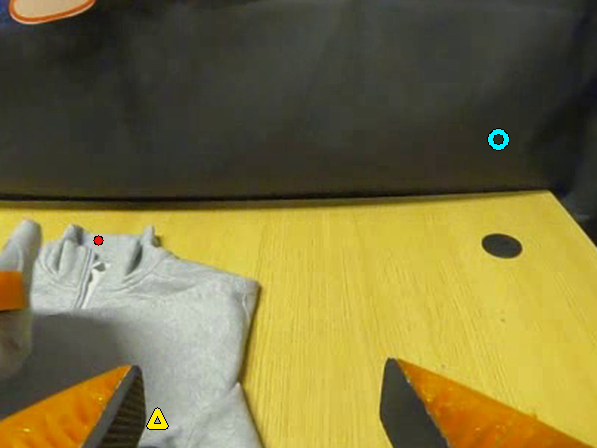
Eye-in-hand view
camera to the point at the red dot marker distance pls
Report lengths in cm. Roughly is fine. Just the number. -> 61
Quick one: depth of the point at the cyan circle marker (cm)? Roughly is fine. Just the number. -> 64
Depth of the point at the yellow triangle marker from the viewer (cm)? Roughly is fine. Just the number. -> 35
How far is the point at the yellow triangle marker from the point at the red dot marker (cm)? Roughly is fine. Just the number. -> 34
